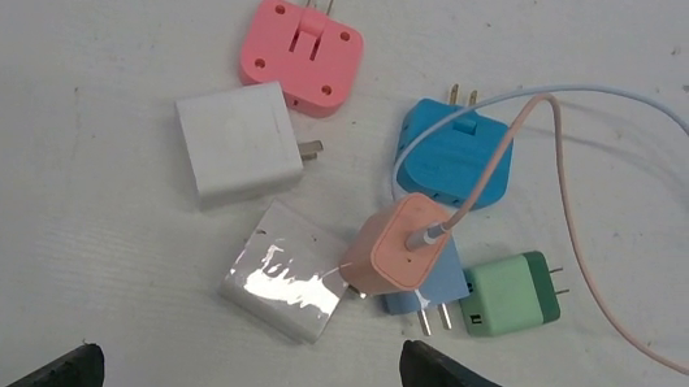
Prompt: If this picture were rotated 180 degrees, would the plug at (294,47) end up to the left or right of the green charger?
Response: Right.

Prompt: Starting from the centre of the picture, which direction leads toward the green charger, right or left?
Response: Right.

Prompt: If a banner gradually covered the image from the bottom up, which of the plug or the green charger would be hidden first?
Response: The green charger.

